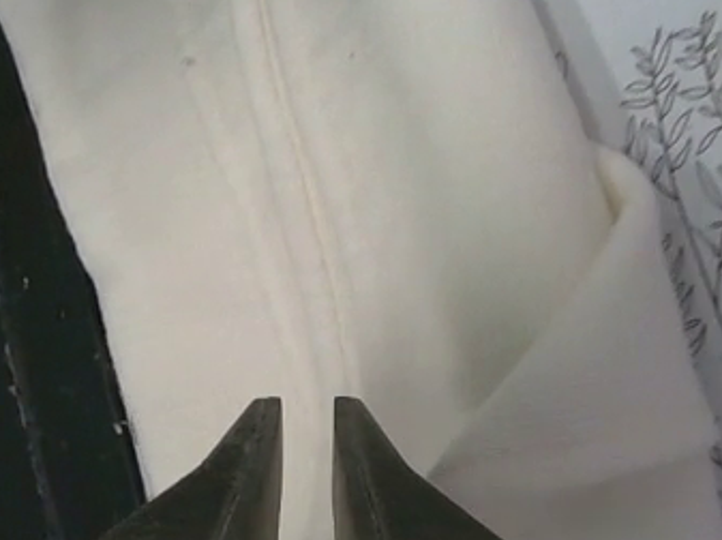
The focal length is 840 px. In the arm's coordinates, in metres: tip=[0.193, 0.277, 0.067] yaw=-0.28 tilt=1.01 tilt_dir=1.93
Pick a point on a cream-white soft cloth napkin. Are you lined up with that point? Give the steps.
Cream-white soft cloth napkin: pixel (328, 178)
Where the gripper would land if it went straight down: (453, 381)
Offset right in the image ~ -0.037 m
Offset up in the image ~ 0.043 m
Image right, in the arm's axes = (cos(yaw), sin(yaw)) = (cos(-0.28), sin(-0.28)) = (0.961, -0.276)
Image up, in the arm's axes = (-sin(yaw), cos(yaw)) = (0.276, 0.961)
Move = offset right * image right + offset up * image up = -0.037 * (0.961, -0.276) + 0.043 * (0.276, 0.961) = (-0.024, 0.052) m
Goal = tip + move = (0.193, 0.277) + (-0.024, 0.052) = (0.169, 0.329) m
Length of the move = sqrt((-0.024)**2 + 0.052**2) = 0.057 m
Lined up (within 0.02 m)? 0.057 >= 0.02, so no
